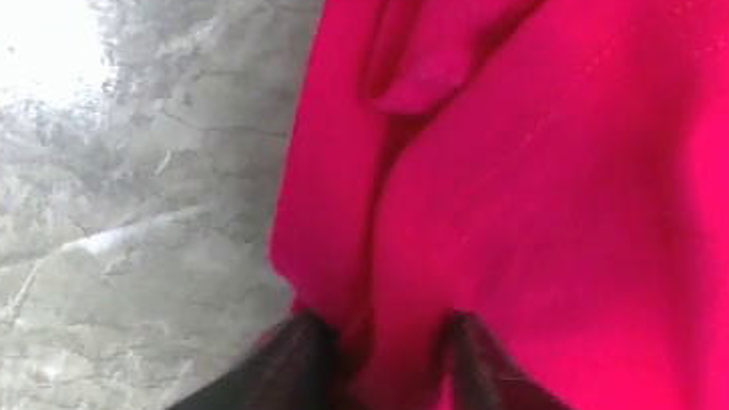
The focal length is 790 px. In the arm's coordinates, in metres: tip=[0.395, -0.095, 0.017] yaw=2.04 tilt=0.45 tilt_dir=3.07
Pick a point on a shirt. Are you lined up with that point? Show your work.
Shirt: pixel (683, 107)
Going straight down, the gripper lands at: (387, 325)
Gap right in the image: about 0.051 m
Gap up in the image: about 0.041 m
Image right, in the arm's axes = (cos(yaw), sin(yaw)) = (cos(2.04), sin(2.04)) = (-0.452, 0.892)
Image up, in the arm's axes = (-sin(yaw), cos(yaw)) = (-0.892, -0.452)
Move = gap right * image right + gap up * image up = 0.051 * (-0.452, 0.892) + 0.041 * (-0.892, -0.452) = (-0.060, 0.027) m
Target = tip + move = (0.395, -0.095) + (-0.060, 0.027) = (0.335, -0.068) m
Distance to move = sqrt((-0.060)^2 + 0.027^2) = 0.066 m
Lined up (within 0.02 m)? 0.066 >= 0.02, so no
